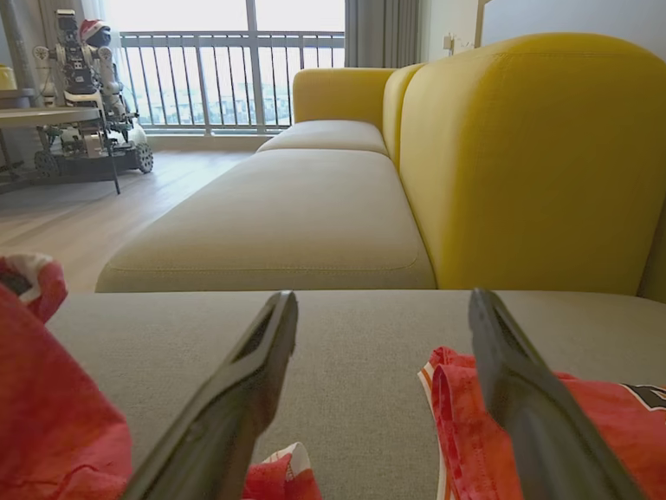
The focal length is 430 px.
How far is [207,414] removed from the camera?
76mm

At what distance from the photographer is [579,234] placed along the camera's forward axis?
1.797 feet

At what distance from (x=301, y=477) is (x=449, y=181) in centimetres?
48.8

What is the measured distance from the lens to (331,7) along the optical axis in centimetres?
321.7

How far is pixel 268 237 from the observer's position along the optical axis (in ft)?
2.405

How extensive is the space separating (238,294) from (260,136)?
3.217 meters

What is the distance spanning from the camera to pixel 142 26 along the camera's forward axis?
3.427 meters

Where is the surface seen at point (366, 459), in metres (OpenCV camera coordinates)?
(0.022, 0.132, 0.277)

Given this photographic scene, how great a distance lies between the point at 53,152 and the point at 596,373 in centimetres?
303.4

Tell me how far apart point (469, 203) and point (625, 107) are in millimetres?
223

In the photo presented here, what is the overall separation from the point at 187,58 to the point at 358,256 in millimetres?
3382

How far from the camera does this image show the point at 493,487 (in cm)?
22.8

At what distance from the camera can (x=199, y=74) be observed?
3497 millimetres

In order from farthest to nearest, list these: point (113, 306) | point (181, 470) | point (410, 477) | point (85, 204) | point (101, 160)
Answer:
point (101, 160) → point (85, 204) → point (113, 306) → point (410, 477) → point (181, 470)

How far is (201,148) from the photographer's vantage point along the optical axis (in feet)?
11.767

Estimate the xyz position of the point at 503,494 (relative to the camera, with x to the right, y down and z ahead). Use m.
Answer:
(0.089, 0.128, 0.223)

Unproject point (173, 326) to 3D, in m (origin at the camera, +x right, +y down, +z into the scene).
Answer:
(-0.154, 0.074, 0.443)

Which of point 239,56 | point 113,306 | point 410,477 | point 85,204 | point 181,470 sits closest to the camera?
point 181,470

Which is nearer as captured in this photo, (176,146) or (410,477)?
(410,477)

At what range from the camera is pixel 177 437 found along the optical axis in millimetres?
72

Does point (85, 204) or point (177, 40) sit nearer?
point (85, 204)

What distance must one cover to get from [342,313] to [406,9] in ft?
10.483

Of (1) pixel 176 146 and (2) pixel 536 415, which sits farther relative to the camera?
(1) pixel 176 146
